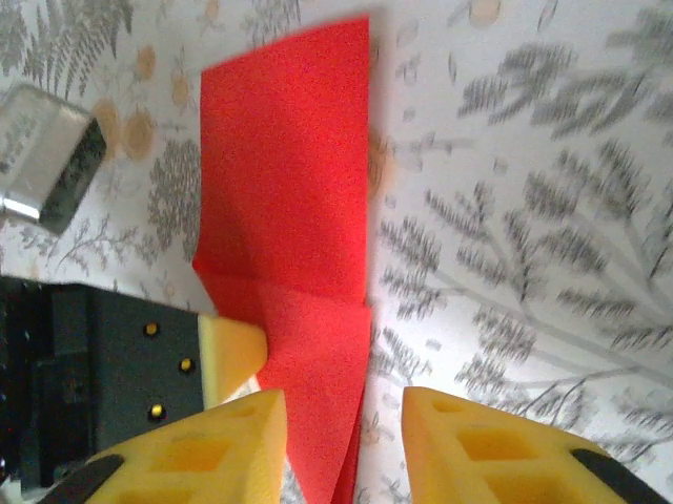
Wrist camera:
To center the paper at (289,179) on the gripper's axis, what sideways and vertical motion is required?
left by 0.021 m, up by 0.028 m

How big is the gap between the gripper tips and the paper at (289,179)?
0.102 m

